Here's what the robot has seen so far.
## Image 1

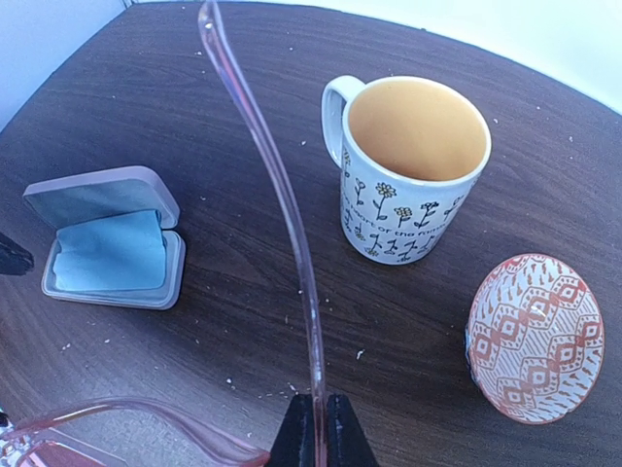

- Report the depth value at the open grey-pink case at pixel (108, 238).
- approximately 10.5 inches
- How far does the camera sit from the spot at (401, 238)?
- approximately 8.3 inches
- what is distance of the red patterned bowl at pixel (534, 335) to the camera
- approximately 8.5 inches
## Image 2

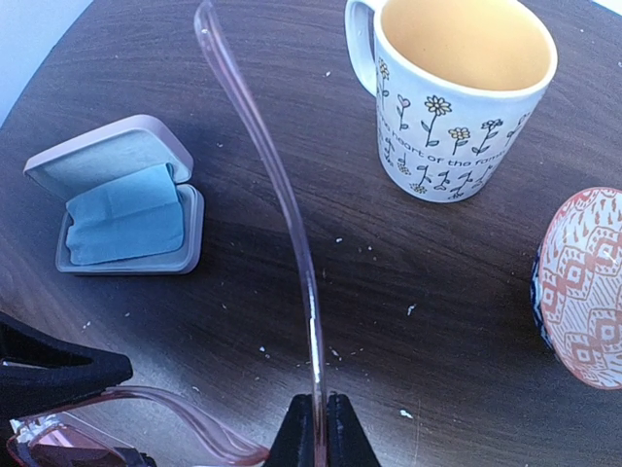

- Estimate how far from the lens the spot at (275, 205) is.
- approximately 9.4 inches
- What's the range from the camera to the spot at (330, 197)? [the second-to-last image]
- approximately 11.6 inches
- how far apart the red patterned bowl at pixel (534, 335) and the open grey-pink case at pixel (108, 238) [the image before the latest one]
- approximately 15.0 inches
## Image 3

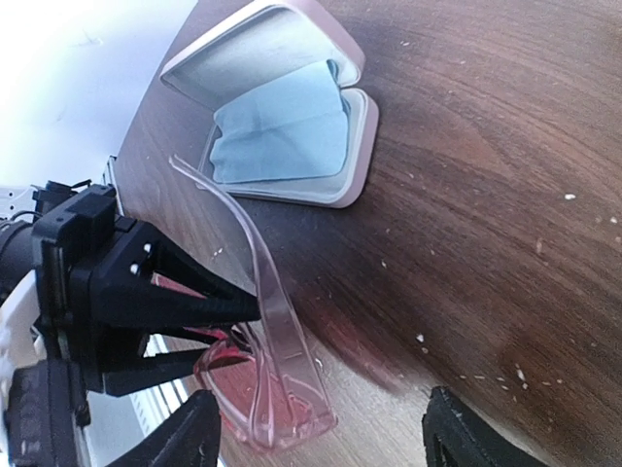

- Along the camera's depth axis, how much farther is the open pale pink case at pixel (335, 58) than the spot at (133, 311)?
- approximately 1.9 inches
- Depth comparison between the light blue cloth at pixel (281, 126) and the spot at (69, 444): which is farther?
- the light blue cloth at pixel (281, 126)
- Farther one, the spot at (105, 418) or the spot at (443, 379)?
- the spot at (105, 418)
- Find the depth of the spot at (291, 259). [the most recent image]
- approximately 7.9 inches
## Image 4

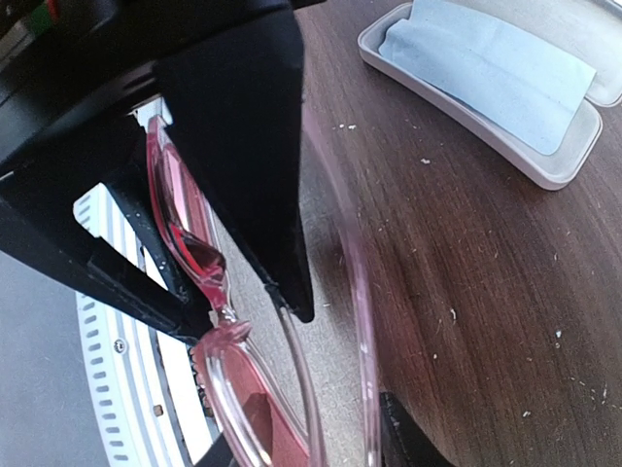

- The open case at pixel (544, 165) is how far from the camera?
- approximately 6.0 inches
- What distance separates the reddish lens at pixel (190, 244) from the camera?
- approximately 3.8 inches
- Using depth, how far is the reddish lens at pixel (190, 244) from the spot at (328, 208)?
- approximately 4.0 inches
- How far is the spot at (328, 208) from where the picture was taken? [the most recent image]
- approximately 7.4 inches
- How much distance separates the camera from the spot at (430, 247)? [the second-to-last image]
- approximately 5.7 inches
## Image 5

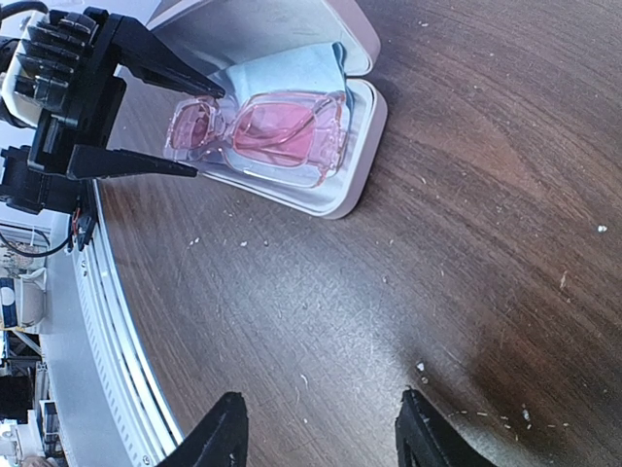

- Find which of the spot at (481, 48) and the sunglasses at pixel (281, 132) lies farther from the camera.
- the sunglasses at pixel (281, 132)
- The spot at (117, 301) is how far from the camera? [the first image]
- approximately 9.9 inches
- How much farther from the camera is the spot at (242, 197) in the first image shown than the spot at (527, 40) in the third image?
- 6.9 inches
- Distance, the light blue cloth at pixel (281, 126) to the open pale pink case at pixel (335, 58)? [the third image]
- approximately 2.5 inches
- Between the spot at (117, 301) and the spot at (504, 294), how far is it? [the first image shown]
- approximately 12.8 inches
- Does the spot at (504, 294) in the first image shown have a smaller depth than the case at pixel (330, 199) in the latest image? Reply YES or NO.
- NO
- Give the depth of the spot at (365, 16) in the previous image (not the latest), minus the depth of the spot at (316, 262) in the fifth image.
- 2.4 inches
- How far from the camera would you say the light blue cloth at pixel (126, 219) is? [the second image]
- approximately 9.7 inches
